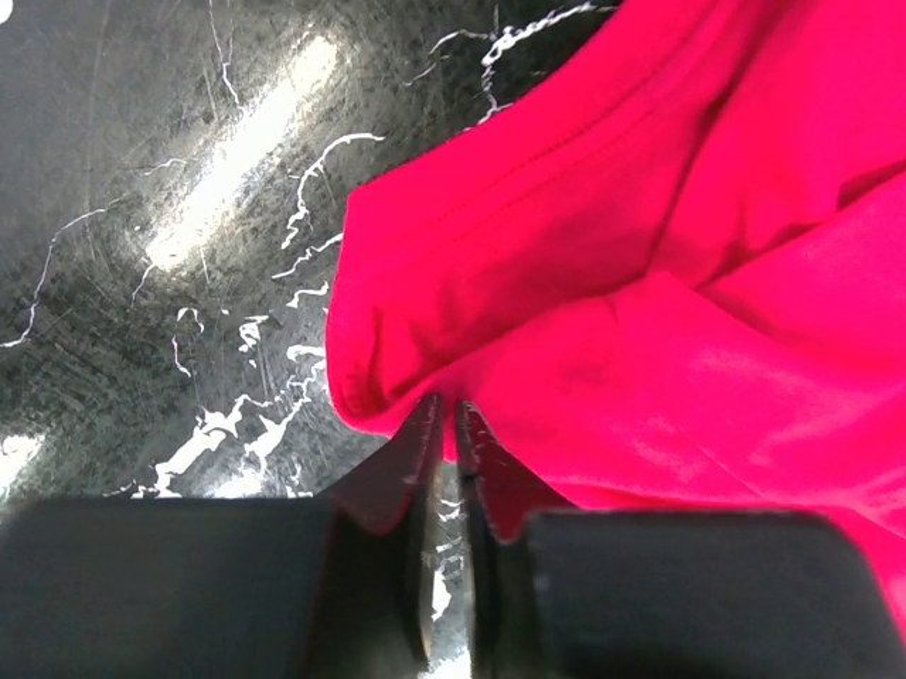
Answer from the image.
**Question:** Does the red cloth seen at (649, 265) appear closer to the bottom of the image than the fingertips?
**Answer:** no

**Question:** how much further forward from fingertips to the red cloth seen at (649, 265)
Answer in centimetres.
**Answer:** approx. 3.1 cm

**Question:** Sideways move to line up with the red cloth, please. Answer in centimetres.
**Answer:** right by 5.4 cm

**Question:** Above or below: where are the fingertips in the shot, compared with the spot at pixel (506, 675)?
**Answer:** above

